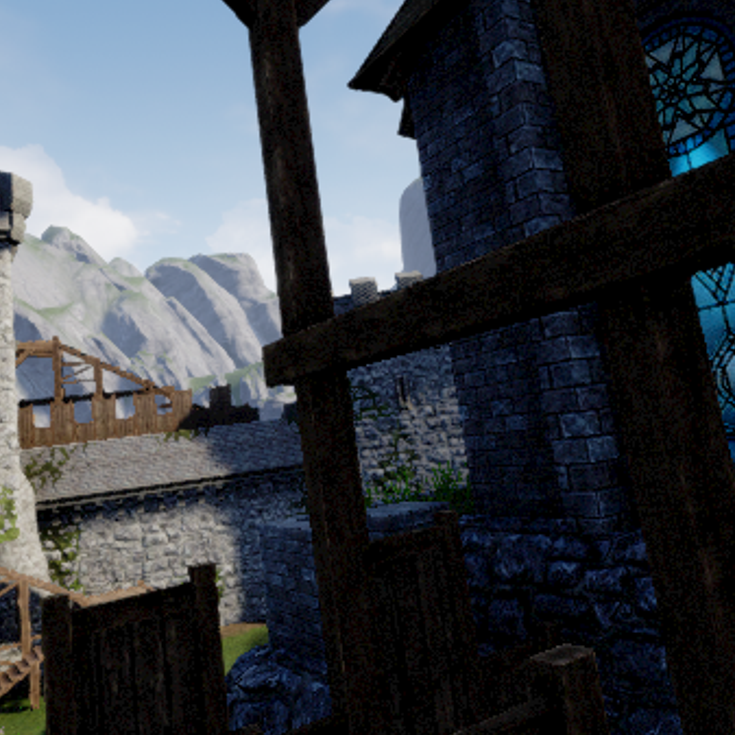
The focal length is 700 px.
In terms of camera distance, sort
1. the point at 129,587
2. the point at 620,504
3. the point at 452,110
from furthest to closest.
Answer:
the point at 129,587 > the point at 452,110 > the point at 620,504

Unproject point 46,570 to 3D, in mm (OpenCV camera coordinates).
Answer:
(-14930, 9275, 32915)

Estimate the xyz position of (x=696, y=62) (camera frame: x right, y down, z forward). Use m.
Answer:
(2.86, -2.67, 5.96)

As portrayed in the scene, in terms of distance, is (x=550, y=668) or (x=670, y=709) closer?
(x=550, y=668)

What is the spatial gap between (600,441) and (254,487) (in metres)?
32.7

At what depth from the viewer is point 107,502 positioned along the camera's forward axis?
35559mm

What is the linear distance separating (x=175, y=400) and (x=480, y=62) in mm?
31948

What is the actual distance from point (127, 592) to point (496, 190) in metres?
30.8

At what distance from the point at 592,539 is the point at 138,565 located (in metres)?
32.9

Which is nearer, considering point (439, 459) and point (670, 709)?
point (670, 709)

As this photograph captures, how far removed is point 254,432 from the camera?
37731 mm

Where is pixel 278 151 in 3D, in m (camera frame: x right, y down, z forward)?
(-0.72, -1.73, 5.40)

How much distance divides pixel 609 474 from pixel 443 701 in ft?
8.33

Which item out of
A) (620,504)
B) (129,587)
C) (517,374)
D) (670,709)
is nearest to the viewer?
(670,709)

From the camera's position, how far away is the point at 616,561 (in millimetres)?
6533

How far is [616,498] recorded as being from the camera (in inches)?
267

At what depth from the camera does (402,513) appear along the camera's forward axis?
8.48 m

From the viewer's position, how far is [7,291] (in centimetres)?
3261

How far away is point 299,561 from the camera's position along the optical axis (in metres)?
10.8

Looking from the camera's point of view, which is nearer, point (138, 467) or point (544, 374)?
point (544, 374)

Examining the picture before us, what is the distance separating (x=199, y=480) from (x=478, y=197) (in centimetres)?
3112

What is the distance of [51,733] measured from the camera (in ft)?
13.9

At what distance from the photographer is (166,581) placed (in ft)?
118
